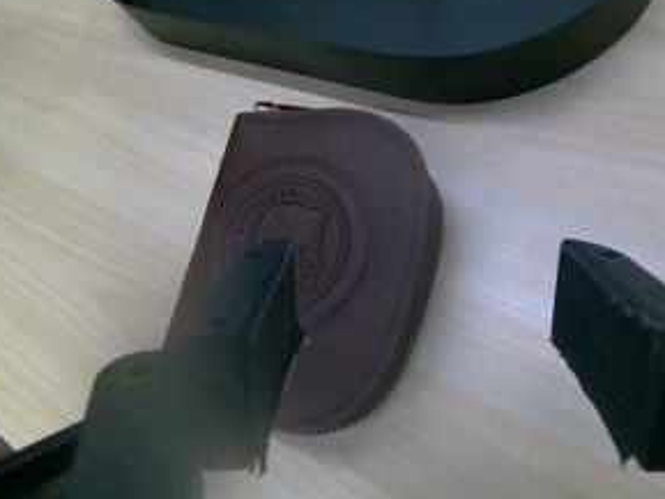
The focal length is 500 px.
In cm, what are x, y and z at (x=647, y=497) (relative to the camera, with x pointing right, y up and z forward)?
(8.8, -7.0, 13.2)

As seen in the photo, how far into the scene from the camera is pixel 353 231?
0.161 m

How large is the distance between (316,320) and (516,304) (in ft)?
0.220

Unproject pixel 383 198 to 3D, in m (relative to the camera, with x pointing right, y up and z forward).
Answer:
(0.017, 0.016, 0.161)

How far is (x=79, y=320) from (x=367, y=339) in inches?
6.00

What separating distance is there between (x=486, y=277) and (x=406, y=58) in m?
0.083

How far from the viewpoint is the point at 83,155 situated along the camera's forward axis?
276 millimetres

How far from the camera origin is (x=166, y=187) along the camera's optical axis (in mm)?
244

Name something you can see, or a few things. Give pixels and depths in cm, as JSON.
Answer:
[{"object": "pouch", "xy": [355, 233], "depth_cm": 16.1}]

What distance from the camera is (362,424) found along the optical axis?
0.171 metres

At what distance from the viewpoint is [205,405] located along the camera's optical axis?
74 millimetres

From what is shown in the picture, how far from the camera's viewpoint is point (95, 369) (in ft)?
0.739

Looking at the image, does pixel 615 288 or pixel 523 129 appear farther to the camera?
pixel 523 129

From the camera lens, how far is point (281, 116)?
0.184 meters

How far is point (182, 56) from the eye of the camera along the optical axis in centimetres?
27.1

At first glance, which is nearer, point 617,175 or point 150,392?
point 150,392

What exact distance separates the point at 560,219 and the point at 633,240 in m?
0.024

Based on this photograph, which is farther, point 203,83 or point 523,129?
point 203,83
